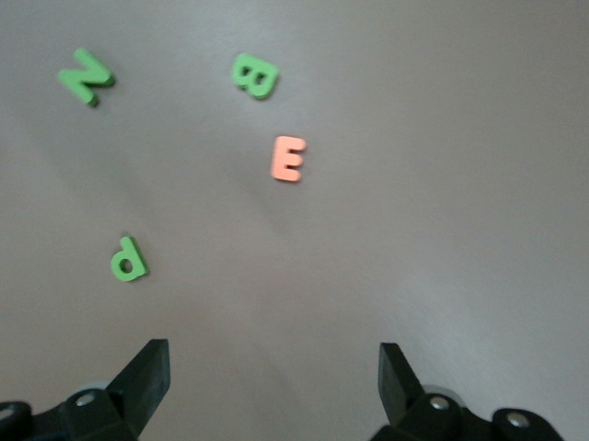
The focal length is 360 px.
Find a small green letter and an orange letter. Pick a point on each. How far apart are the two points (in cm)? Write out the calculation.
Small green letter: pixel (127, 257), depth ≈ 27.5 cm
Orange letter: pixel (282, 160), depth ≈ 26.5 cm
Difference across the image ≈ 14.1 cm
Depth difference = 27.5 - 26.5 = 1.0 cm
Distance = √(difference across the image² + depth difference²) = √(14.1² + 1.0²) = 14.1 cm
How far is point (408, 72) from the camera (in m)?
0.265
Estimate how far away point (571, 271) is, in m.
0.274
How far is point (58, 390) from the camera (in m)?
0.292
